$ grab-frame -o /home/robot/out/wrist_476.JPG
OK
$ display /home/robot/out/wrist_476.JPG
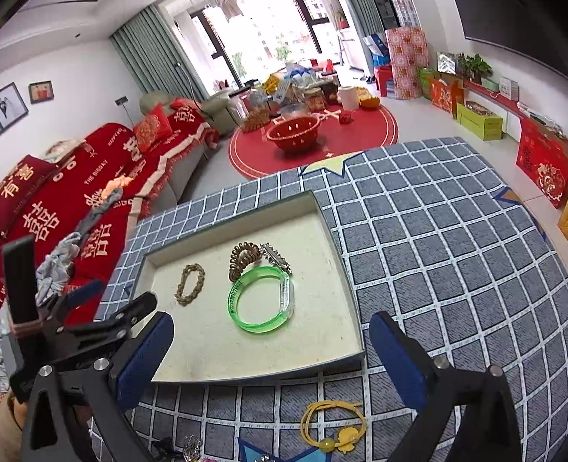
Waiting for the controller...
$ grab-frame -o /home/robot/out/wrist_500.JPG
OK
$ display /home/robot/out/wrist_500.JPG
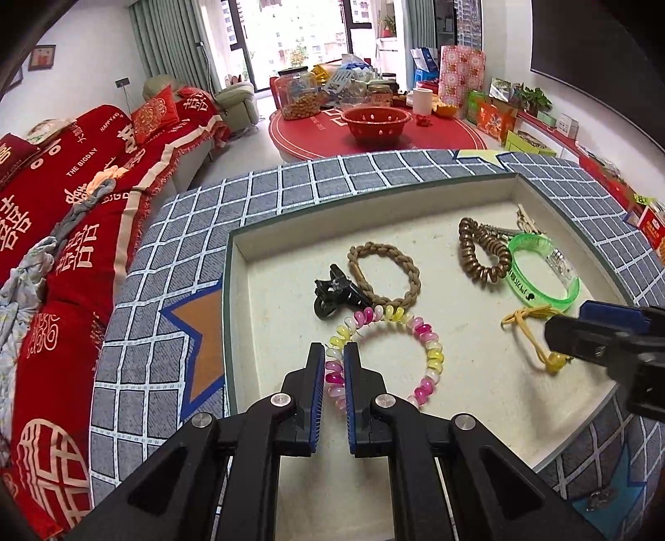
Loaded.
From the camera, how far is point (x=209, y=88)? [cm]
202.3
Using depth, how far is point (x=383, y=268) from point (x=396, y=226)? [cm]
4.8
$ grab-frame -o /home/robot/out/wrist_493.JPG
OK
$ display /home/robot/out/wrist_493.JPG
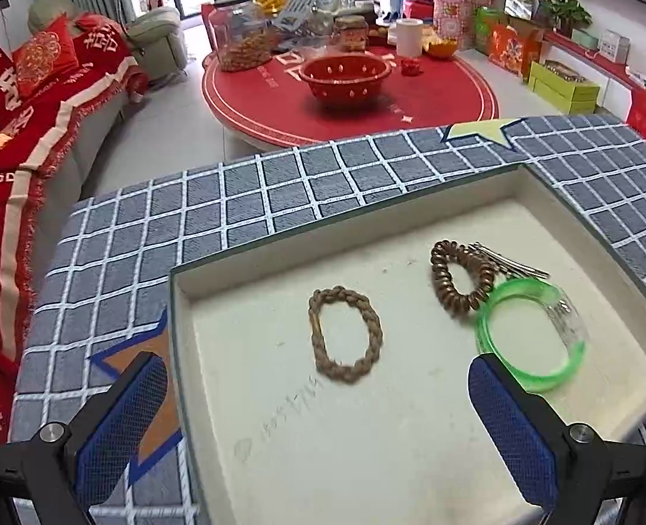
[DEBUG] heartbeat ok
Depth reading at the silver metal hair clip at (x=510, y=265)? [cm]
23.4
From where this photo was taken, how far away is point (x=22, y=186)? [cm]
71.7
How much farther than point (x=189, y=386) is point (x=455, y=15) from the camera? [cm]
170.2
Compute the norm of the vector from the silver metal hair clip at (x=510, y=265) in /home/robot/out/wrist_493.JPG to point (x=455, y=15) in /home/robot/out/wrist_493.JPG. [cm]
243.8
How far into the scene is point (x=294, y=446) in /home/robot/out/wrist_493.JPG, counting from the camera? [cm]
17.8
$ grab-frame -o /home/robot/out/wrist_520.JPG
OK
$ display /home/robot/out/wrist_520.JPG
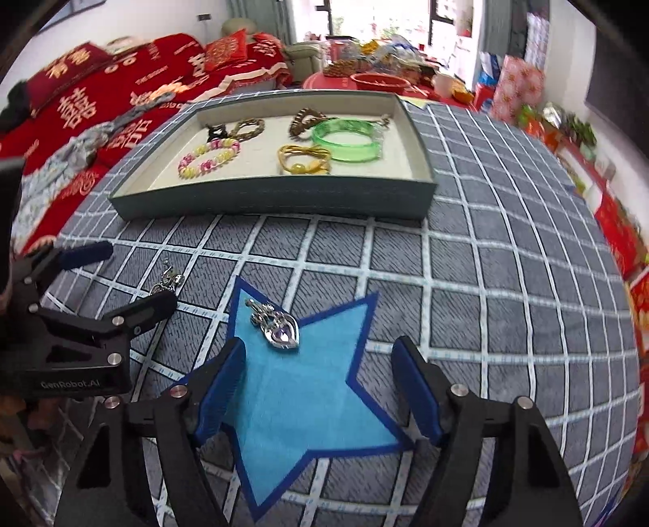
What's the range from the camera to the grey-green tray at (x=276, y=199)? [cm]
16.7
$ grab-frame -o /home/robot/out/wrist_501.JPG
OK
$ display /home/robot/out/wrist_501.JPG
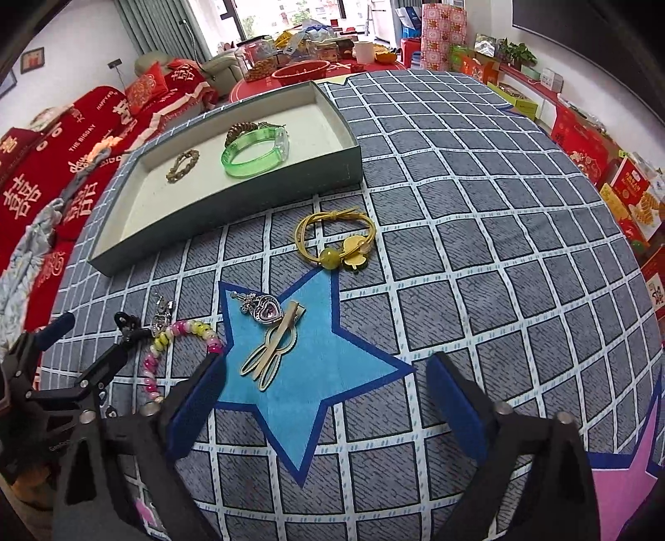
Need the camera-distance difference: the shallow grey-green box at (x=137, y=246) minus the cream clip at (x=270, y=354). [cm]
4.5
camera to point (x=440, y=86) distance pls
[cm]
28.7
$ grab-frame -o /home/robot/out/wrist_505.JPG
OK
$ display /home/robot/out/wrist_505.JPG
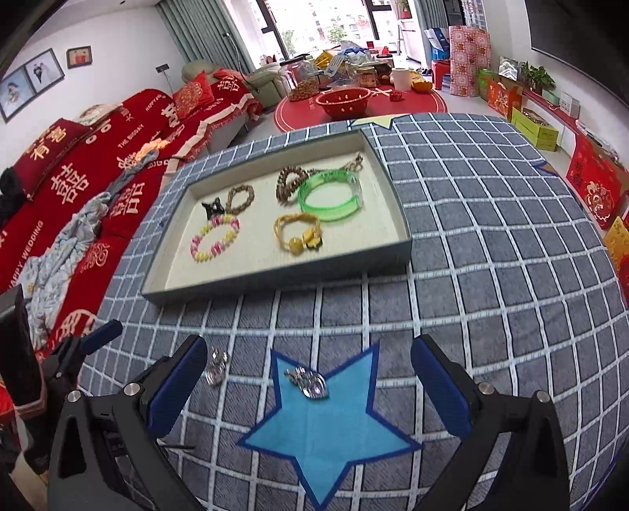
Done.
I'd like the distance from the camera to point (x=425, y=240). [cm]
20.5
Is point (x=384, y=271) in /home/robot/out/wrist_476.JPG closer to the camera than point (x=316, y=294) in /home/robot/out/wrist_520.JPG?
No
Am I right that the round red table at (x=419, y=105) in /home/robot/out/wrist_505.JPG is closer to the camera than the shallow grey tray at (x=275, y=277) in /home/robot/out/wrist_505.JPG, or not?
No
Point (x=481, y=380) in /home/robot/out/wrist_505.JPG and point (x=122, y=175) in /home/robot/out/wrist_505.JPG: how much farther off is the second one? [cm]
89.8
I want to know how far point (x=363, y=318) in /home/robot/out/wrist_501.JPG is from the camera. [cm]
14.4
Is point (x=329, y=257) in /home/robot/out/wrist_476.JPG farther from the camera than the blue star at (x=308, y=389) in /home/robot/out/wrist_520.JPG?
Yes
